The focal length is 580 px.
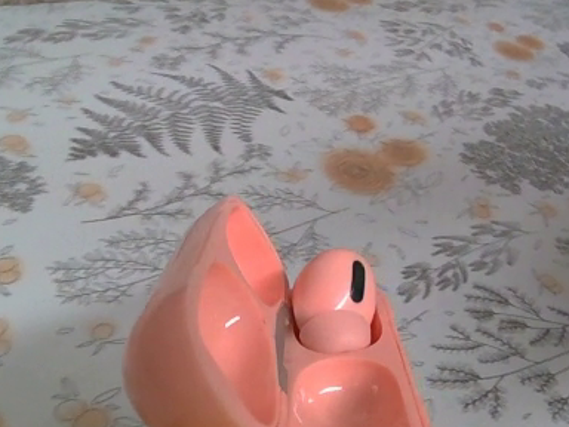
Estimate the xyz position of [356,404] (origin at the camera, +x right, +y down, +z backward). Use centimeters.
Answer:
(1.0, 2.7, -7.9)

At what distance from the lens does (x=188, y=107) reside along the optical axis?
0.386 meters

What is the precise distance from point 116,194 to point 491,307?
201 millimetres

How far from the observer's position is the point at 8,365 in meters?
0.226

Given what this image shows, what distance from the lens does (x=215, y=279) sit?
3.11 inches

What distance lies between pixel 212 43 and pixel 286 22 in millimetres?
84

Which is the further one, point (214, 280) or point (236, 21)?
point (236, 21)

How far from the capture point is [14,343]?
0.234 meters

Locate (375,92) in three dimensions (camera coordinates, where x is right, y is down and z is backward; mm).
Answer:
(69, -90, -437)

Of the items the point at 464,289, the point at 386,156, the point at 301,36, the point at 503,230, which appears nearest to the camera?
the point at 464,289

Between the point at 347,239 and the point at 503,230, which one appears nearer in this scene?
the point at 347,239

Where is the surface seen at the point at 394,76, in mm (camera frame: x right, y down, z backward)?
(89, -109, -464)

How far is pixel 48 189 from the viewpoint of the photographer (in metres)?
0.308

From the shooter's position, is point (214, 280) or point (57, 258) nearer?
point (214, 280)

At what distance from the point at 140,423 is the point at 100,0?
385 mm

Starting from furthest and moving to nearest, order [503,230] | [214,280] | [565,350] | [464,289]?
[503,230]
[464,289]
[565,350]
[214,280]

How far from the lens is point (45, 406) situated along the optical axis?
0.703 ft

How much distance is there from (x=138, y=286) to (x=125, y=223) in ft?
0.144

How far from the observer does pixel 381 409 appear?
78 mm

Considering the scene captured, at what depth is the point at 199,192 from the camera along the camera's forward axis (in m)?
0.321

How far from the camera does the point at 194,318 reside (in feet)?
0.210

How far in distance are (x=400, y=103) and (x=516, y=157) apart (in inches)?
3.69

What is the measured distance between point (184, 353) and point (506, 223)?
0.310 m
